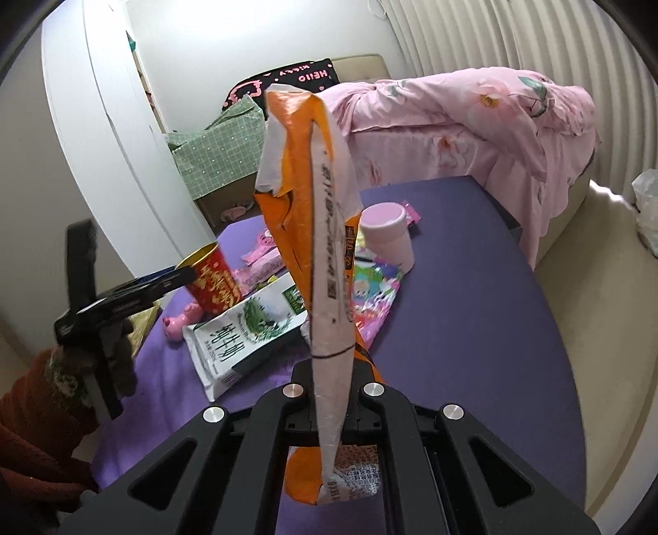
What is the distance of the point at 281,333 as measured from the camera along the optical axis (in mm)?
219

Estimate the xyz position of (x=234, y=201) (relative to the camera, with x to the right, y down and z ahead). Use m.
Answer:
(-0.817, -0.666, 2.054)

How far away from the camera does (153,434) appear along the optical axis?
193 mm

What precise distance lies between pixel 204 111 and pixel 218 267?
213.8 centimetres

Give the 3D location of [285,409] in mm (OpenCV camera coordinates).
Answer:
(-13, 41, 71)

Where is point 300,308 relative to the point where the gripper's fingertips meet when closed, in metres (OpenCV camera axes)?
(-0.027, -0.008, 0.104)

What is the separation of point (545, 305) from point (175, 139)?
209.5 cm

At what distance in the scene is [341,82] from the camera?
179.7cm

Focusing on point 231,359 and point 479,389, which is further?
point 231,359

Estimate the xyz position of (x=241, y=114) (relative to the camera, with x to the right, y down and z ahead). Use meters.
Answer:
(-0.653, -1.224, 1.548)

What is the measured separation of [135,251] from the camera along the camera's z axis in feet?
1.58

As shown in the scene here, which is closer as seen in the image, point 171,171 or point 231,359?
point 231,359

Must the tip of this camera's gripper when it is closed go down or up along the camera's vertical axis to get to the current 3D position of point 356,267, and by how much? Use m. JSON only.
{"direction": "up", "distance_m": 0.045}

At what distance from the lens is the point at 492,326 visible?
0.603ft

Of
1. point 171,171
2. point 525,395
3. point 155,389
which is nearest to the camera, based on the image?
point 525,395

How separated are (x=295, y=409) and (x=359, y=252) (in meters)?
0.19

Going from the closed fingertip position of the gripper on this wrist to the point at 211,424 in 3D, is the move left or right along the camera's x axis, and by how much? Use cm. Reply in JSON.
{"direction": "left", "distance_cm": 3.5}

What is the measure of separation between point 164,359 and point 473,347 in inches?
14.21

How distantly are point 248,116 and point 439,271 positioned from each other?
5.973ft

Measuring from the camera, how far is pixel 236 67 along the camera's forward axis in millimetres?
1529

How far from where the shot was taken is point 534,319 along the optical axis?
16.9cm

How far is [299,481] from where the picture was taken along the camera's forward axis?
88 mm

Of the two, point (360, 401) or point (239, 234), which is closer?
point (360, 401)

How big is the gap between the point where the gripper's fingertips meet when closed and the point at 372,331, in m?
0.09

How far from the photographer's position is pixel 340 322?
2.51 inches

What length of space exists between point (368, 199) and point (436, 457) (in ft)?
1.36

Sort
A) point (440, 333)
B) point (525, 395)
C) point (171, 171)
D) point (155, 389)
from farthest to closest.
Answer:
point (171, 171)
point (155, 389)
point (440, 333)
point (525, 395)
